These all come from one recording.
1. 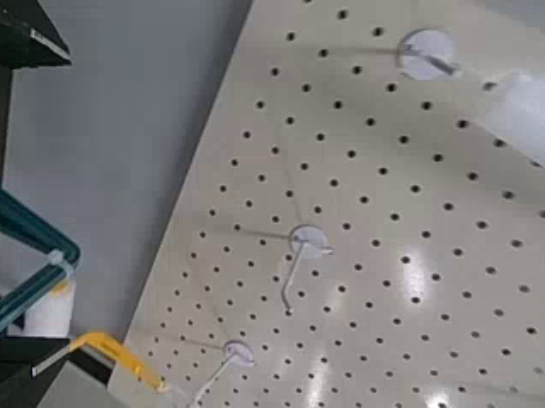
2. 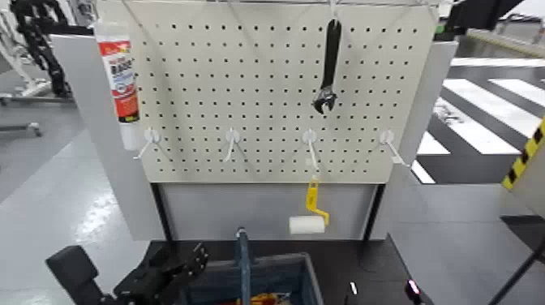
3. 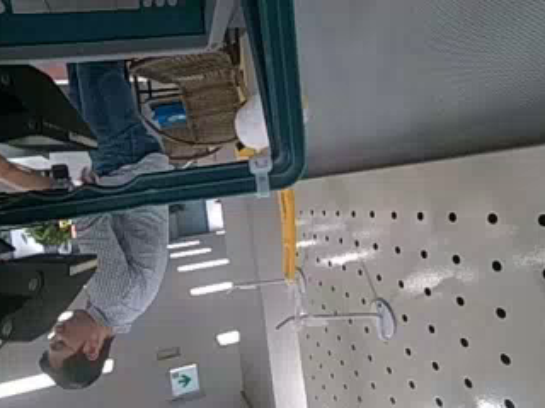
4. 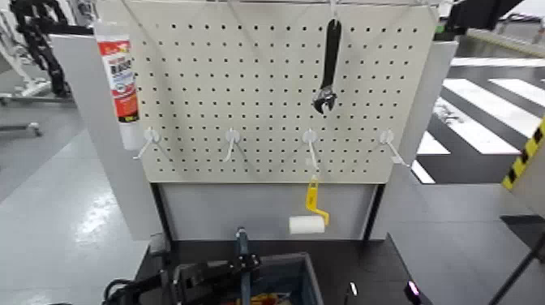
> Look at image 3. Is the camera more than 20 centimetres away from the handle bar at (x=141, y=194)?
No
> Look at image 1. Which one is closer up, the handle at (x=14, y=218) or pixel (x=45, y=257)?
The handle at (x=14, y=218)
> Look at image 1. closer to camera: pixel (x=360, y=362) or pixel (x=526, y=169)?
Pixel (x=526, y=169)
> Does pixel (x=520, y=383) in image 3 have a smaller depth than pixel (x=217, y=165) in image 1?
Yes
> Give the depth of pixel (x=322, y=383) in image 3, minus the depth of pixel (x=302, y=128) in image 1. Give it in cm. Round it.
17 centimetres
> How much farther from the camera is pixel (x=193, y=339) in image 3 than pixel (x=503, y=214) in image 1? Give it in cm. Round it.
309 centimetres
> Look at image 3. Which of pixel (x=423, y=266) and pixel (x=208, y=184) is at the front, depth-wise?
Pixel (x=208, y=184)
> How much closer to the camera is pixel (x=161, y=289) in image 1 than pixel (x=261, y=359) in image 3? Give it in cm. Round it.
206 centimetres
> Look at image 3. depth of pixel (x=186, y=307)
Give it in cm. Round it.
354 centimetres
